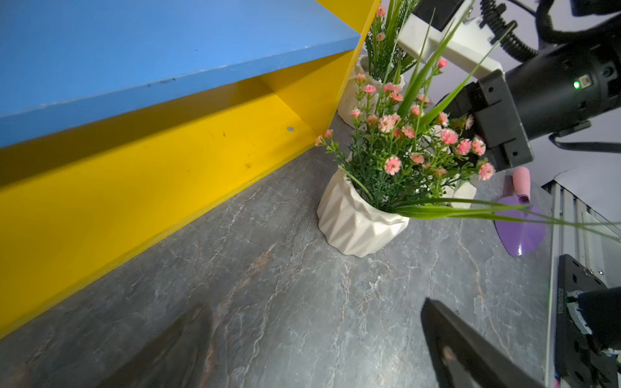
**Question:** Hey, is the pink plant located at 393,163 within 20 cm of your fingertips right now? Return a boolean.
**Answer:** true

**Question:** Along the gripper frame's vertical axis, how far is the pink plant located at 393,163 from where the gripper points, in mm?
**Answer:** up: 34 mm

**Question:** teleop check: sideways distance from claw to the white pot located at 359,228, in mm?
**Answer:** right: 44 mm

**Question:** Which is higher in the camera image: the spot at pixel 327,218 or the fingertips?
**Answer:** the spot at pixel 327,218

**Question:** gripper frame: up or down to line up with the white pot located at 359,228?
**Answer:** down

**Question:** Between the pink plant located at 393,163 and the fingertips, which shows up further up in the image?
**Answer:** the pink plant located at 393,163

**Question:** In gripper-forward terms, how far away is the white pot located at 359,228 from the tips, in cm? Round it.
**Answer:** 11 cm

